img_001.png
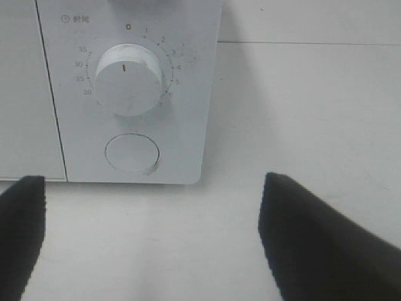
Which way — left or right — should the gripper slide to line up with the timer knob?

left

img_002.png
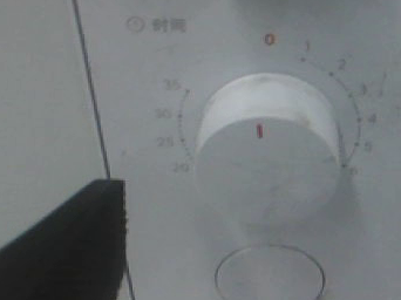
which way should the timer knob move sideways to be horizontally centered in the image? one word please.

left

